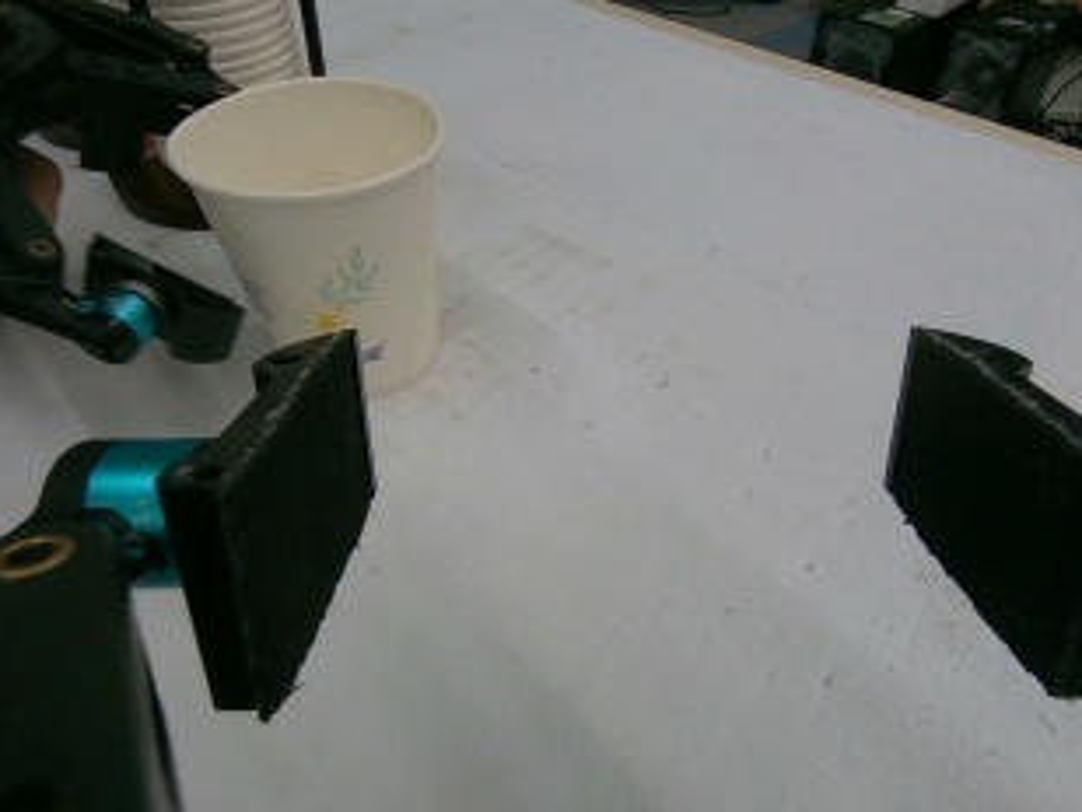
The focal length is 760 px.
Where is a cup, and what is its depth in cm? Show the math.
Location: (320, 211)
Edges: (213, 233), (434, 237)
Size in pixels = sqrt((434 - 213)^2 + (237 - 233)^2) = 221 px
True size: about 6.0 cm
Depth = focal length * true size / size in pixels = 760 * 6.0 / 221 = 20.6 cm
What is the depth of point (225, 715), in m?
0.176
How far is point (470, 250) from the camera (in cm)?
31.8
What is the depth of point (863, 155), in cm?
38.6
